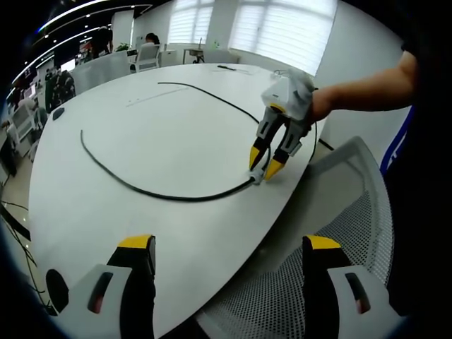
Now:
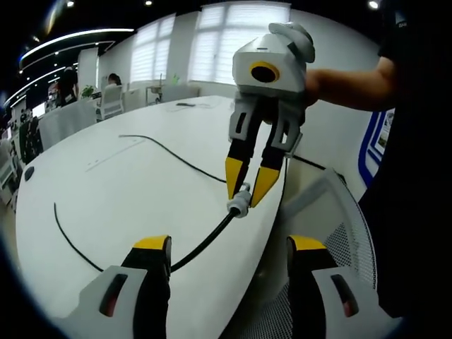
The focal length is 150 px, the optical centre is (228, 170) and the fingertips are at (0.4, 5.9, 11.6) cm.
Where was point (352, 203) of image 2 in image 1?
[378, 174]
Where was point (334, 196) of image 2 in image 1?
[361, 162]
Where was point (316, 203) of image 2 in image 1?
[343, 165]
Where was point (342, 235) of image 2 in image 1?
[366, 202]
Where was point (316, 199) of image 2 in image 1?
[342, 161]
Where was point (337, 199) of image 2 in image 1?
[364, 166]
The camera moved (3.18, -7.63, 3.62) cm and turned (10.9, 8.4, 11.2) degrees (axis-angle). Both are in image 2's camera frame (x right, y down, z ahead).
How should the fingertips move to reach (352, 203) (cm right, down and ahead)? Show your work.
Same point in image 1: (378, 174)
Lens distortion: too large to triangulate
Estimated depth ≈ 17.6 cm
Right of the camera ≈ 20.2 cm
Down from the camera ≈ 5.3 cm
From the fingertips = (right, down, depth) - fingertips = (20.2, 5.3, 17.6) - (0.4, 5.9, 11.6) = (19.8, -0.6, 6.0) cm
Is that point where the fingertips would close? no
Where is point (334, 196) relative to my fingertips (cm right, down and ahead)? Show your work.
Same point in image 1: (361, 162)
Lens distortion: too large to triangulate
Estimated depth ≈ 22.9 cm
Right of the camera ≈ 20.1 cm
Down from the camera ≈ 4.9 cm
From the fingertips = (right, down, depth) - fingertips = (20.1, 4.9, 22.9) - (0.4, 5.9, 11.6) = (19.7, -1.0, 11.3) cm
Is that point where the fingertips would close? no
